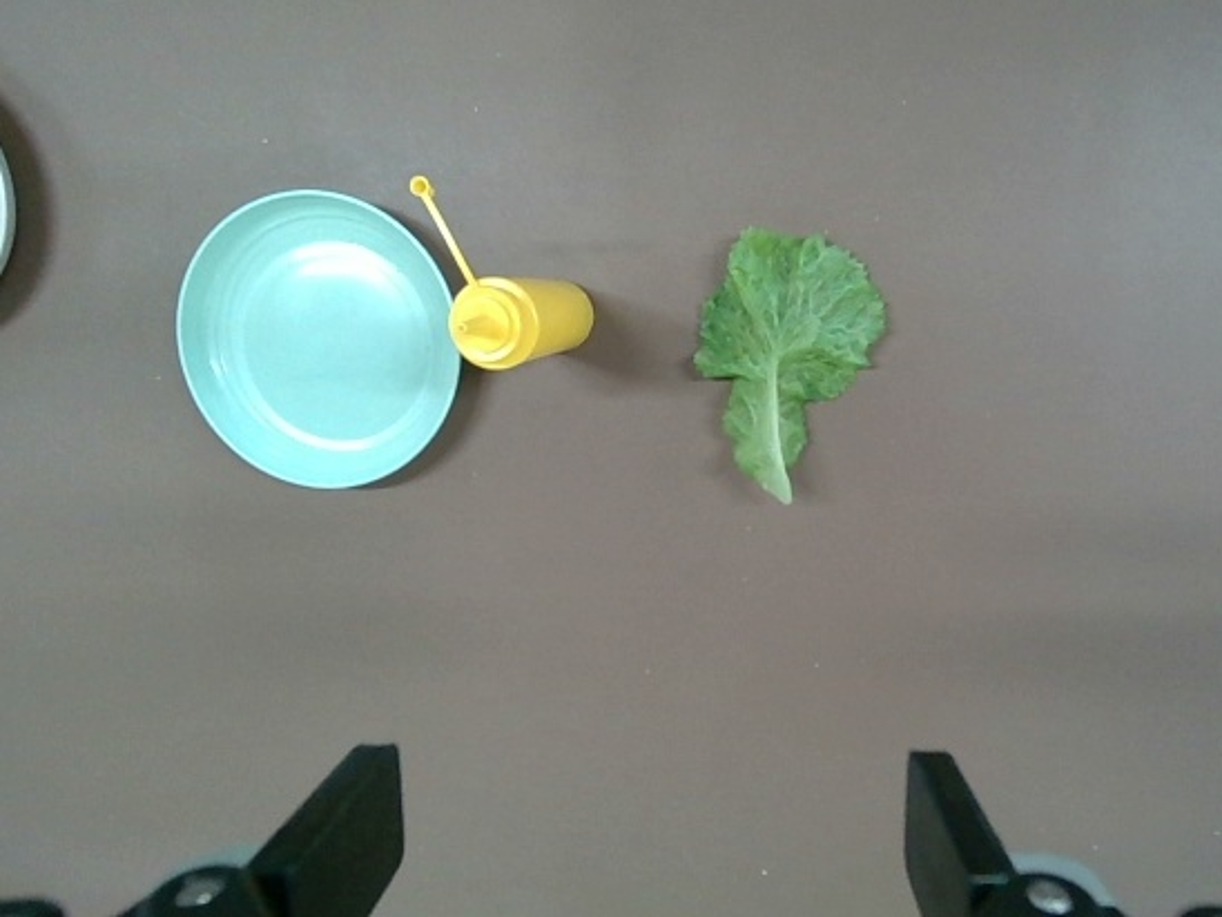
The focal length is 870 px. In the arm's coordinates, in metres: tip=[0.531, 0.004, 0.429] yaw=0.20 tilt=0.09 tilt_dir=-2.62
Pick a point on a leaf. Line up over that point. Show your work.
Leaf: pixel (794, 317)
Spot straight below the gripper: (752, 457)
Gap right in the image: about 0.027 m
Gap up in the image: about 0.089 m
Image right, in the arm's axes = (cos(yaw), sin(yaw)) = (cos(0.20), sin(0.20)) = (0.980, 0.199)
Image up, in the arm's axes = (-sin(yaw), cos(yaw)) = (-0.199, 0.980)
Move = gap right * image right + gap up * image up = 0.027 * (0.980, 0.199) + 0.089 * (-0.199, 0.980) = (0.009, 0.093) m
Target = tip + move = (0.531, 0.004) + (0.009, 0.093) = (0.540, 0.097) m
Length of the move = sqrt(0.009^2 + 0.093^2) = 0.093 m
Lined up before the move (within 0.02 m)? 0.093 >= 0.02, so no
